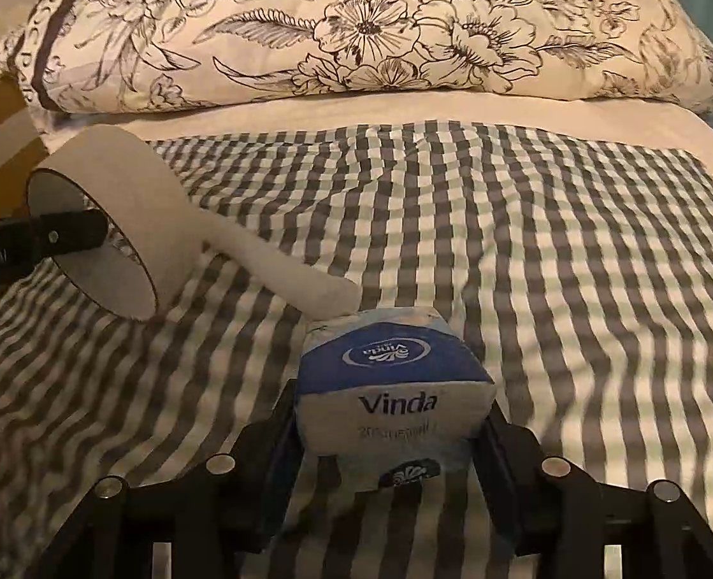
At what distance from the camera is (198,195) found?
272 millimetres

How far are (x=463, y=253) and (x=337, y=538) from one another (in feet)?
0.502

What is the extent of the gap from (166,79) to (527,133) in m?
0.382

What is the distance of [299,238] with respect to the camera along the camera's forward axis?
9.06 inches

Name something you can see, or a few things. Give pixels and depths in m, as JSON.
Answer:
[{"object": "folded floral duvet", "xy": [362, 8], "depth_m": 0.328}, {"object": "checked cloth", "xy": [548, 276], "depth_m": 0.188}]

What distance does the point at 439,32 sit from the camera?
1.062 ft

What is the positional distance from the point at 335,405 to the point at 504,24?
40.3cm

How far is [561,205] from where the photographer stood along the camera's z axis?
8.58 inches

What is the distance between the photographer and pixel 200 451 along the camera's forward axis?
0.147m

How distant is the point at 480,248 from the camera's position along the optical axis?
20.6cm

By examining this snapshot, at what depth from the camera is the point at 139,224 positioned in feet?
0.363

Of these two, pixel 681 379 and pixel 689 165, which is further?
pixel 689 165

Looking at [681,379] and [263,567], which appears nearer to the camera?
[263,567]

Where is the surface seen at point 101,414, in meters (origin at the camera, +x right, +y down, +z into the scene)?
(-0.130, 0.062, 0.161)

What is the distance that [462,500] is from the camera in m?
0.125

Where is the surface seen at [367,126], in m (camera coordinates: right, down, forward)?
(0.008, -0.135, 0.307)

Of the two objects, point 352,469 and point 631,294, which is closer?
point 352,469

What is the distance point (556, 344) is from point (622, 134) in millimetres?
277
